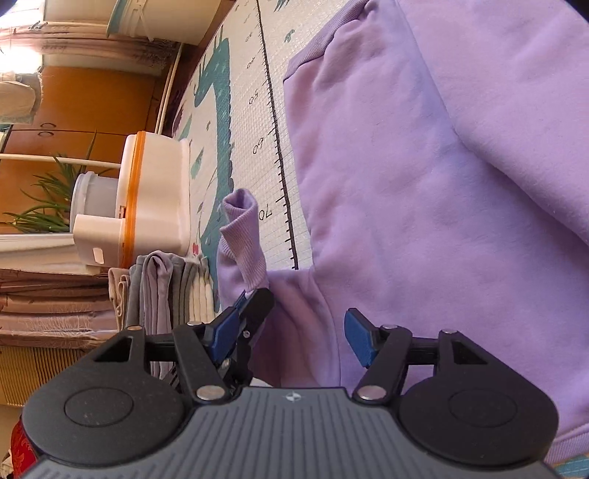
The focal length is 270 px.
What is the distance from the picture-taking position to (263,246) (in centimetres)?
33.8

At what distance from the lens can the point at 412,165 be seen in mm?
167

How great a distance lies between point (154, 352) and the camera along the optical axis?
3.13 inches

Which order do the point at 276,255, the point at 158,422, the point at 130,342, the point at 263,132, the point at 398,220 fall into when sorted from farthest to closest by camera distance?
the point at 263,132
the point at 276,255
the point at 398,220
the point at 130,342
the point at 158,422

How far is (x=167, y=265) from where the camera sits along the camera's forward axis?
42.6cm

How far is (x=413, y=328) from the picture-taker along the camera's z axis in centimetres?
16.0

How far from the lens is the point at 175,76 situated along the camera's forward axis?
111.6 centimetres

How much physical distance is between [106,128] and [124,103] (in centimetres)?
20.6

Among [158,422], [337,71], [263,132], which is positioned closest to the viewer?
[158,422]

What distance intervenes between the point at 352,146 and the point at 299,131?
0.224ft

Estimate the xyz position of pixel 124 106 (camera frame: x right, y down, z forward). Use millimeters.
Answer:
(-953, -815, 1203)

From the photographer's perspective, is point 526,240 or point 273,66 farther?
point 273,66

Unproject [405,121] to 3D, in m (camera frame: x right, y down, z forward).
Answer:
(0.082, -0.092, 0.170)

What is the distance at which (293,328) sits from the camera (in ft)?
0.801

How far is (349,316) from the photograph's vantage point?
4.63 inches

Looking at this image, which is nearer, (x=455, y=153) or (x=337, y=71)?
(x=455, y=153)

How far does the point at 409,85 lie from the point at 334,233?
13.3 centimetres

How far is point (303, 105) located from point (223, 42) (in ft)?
1.845

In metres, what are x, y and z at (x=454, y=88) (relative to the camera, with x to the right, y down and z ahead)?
(0.092, -0.090, 0.115)

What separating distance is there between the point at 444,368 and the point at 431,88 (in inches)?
6.93

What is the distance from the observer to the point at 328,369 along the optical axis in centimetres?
21.7

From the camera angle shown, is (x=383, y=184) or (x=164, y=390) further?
(x=383, y=184)

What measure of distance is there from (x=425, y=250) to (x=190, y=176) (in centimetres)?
63.0
